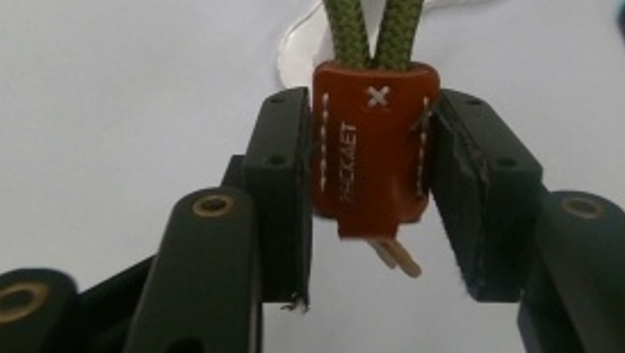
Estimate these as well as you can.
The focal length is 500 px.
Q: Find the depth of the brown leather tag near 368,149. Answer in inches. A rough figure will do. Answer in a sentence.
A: The brown leather tag near 368,149 appears at a camera distance of 4 inches.
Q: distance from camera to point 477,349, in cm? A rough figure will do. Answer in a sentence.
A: The distance from the camera to point 477,349 is 27 centimeters.
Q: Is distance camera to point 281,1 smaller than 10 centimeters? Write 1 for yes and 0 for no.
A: 0
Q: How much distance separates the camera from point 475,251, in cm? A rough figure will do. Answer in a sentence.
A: The camera sees point 475,251 at a depth of 8 centimeters.
